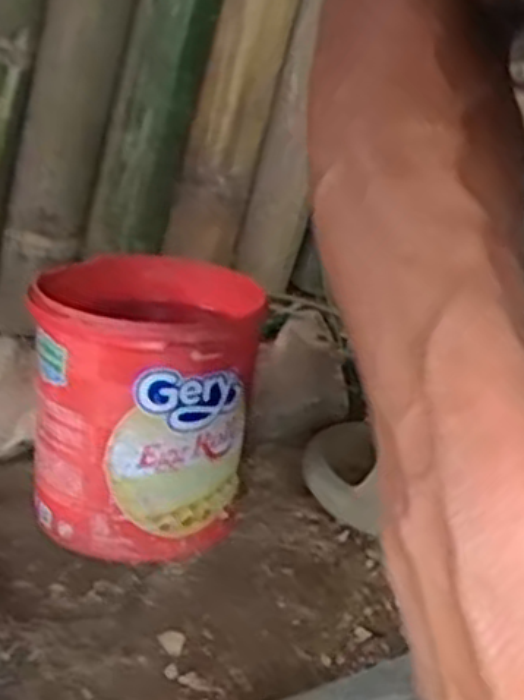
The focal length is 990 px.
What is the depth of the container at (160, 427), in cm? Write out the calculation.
Endpoints: (147, 254), (147, 562)
Real span ≈ 20.1 cm
Apparent span = 562 − 254 = 308 px
Distance from the camera = focal length × real span ÷ apparent span = 990 × 20.1 ÷ 308 = 64.6 cm
